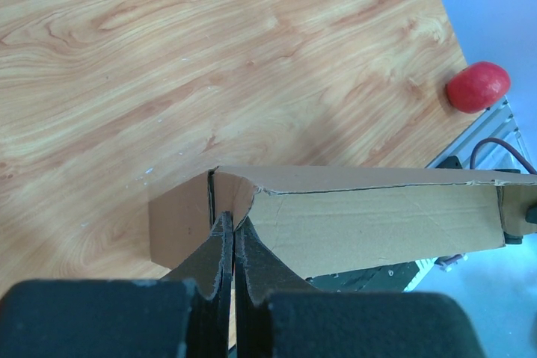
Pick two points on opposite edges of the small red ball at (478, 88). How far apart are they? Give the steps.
True size ~ 7.1 cm
Opposite edges: (464, 69), (491, 105)
Size in pixels = sqrt((491 - 464)**2 + (105 - 69)**2) = 45 px
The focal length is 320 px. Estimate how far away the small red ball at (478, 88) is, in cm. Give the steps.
Depth = focal length * true size / size in pixels = 320 * 7.1 / 45 = 50.5 cm
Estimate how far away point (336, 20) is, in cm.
44.8
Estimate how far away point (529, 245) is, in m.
0.620
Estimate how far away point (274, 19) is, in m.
0.405
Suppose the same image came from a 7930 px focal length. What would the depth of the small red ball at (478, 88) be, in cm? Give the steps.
Depth = focal length * true size / size in pixels = 7930 * 7.1 / 45 = 1251.2 cm
